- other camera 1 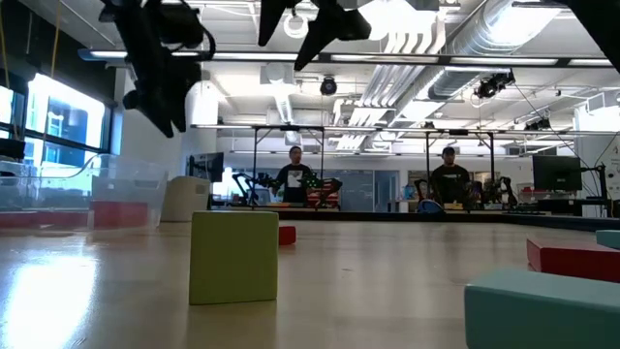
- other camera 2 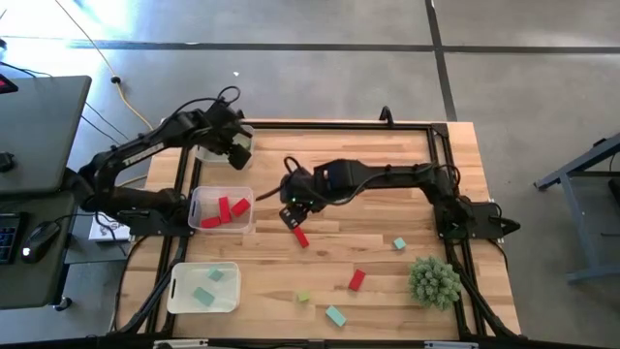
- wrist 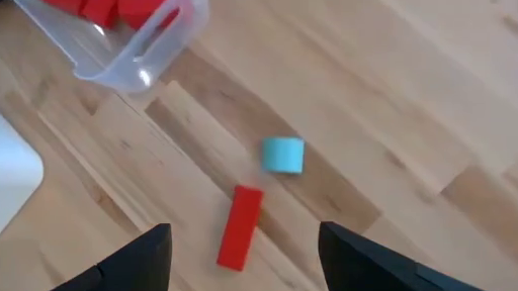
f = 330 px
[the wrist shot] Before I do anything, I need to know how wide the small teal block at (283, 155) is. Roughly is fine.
4 centimeters

